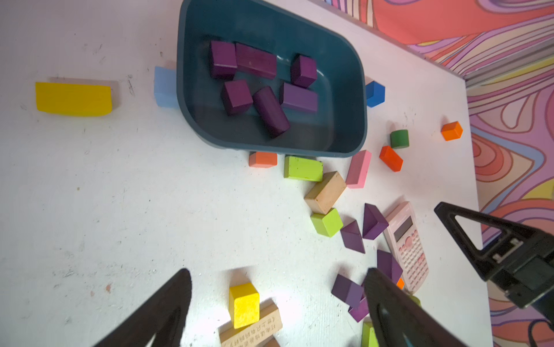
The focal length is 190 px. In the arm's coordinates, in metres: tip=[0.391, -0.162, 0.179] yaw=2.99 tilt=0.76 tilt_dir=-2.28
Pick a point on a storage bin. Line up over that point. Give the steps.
Storage bin: pixel (361, 126)
Going straight down, the gripper lands at: (219, 233)
Gap right in the image ≈ 0.180 m
Gap up in the image ≈ 0.137 m
Image right, in the arm's axes = (cos(yaw), sin(yaw)) = (cos(2.99), sin(2.99)) = (-0.989, 0.151)
Image up, in the arm's axes = (-sin(yaw), cos(yaw)) = (-0.151, -0.989)
Move = gap right * image right + gap up * image up = 0.180 * (-0.989, 0.151) + 0.137 * (-0.151, -0.989) = (-0.199, -0.108) m
Target = tip + move = (0.391, -0.162) + (-0.199, -0.108) = (0.192, -0.270) m
Length of the move = sqrt((-0.199)^2 + (-0.108)^2) = 0.226 m
Lined up before moving (within 0.02 m)? 0.226 >= 0.02, so no
